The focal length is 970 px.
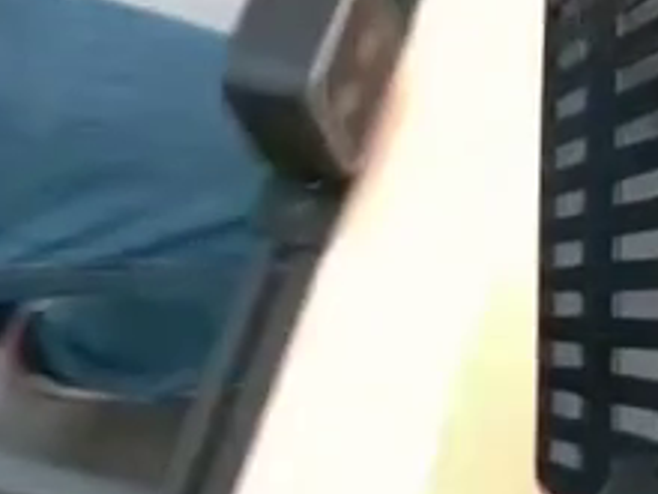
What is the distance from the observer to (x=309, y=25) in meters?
0.26

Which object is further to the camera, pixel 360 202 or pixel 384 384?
pixel 360 202

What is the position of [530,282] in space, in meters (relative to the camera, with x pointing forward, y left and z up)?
(0.273, -0.057, -0.010)

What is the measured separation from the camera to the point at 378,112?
301 mm

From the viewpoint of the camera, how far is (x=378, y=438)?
265 mm

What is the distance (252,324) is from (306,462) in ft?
0.14

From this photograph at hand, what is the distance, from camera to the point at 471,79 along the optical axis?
30.5cm

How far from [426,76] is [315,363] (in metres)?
0.10

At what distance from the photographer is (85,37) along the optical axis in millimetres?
604

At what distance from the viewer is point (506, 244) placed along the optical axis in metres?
0.28

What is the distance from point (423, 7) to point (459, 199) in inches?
2.73

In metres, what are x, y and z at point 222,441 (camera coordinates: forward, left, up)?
(0.276, 0.028, -0.053)

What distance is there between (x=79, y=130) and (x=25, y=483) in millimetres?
516

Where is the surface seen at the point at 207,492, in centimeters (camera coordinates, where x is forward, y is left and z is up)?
(27.0, 3.1, -6.6)

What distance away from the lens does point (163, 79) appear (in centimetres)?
60.4

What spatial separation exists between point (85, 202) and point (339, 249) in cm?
33.3

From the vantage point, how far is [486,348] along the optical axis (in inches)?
10.57

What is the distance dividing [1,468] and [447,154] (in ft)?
2.69

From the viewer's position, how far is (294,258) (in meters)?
0.29

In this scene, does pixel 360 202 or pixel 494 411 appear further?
pixel 360 202
